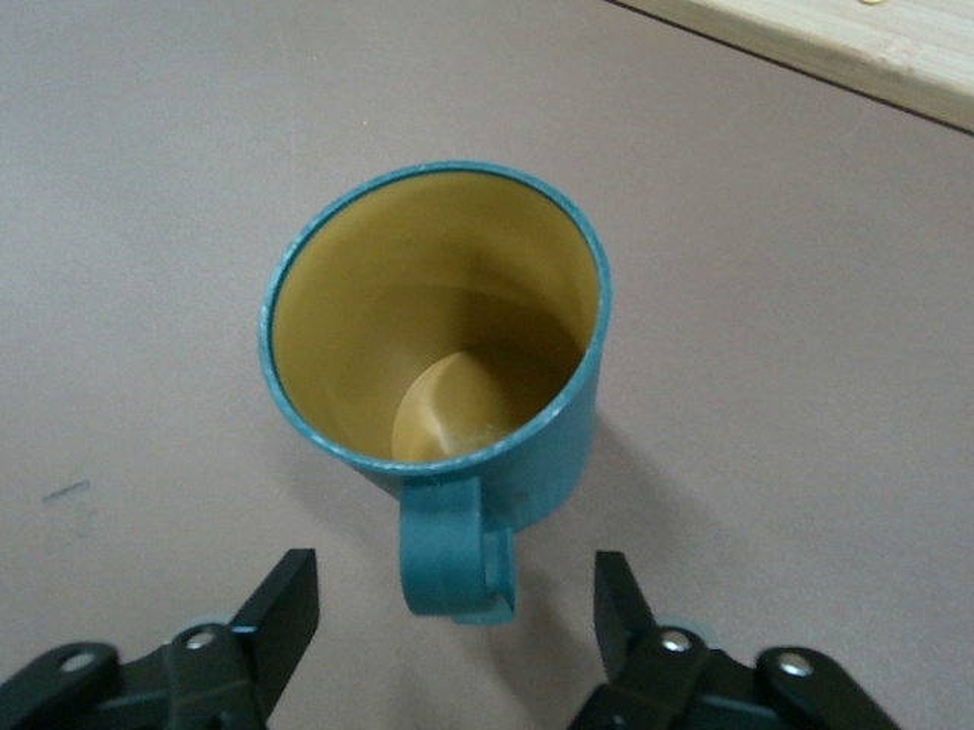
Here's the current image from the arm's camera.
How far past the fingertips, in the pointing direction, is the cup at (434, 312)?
0.047m

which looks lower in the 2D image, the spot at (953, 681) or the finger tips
The spot at (953, 681)

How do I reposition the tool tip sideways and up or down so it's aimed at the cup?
Left 0.010m, up 0.079m

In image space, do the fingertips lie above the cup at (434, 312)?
No

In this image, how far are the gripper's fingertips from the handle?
0.052m

